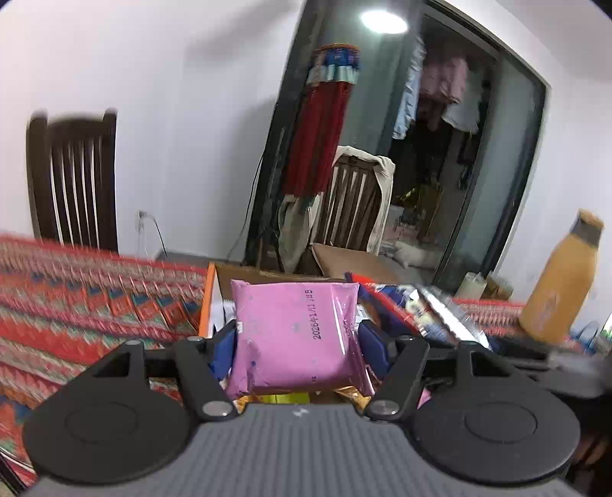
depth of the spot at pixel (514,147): 185 centimeters
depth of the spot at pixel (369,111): 164 centimeters
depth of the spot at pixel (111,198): 76 centimeters
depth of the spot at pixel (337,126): 117 centimeters
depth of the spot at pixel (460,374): 7 centimeters
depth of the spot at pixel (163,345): 27 centimeters
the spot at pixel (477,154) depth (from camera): 189 centimeters
